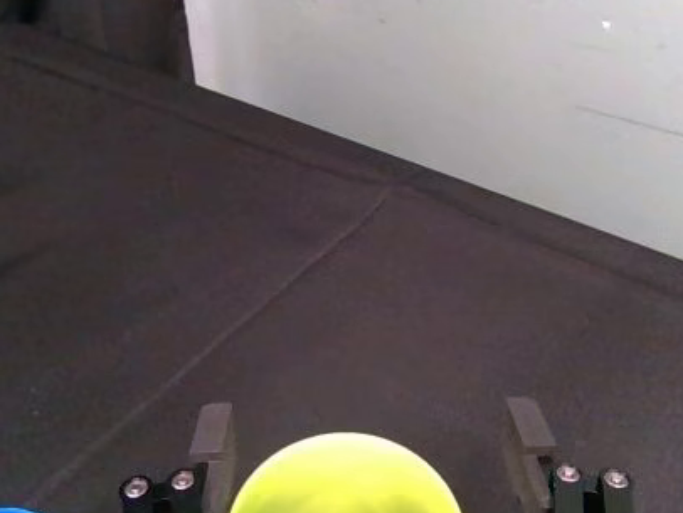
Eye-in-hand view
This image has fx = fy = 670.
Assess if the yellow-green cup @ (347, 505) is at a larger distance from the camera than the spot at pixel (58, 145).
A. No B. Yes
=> A.
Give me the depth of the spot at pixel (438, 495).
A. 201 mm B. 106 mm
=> A.
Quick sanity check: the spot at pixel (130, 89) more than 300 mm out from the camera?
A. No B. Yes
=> B.
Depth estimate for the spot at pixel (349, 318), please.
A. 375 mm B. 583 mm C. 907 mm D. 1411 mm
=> A.
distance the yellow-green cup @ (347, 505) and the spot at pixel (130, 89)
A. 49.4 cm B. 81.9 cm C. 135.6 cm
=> A.
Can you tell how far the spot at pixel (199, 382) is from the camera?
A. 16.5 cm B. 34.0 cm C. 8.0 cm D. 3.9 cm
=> B.
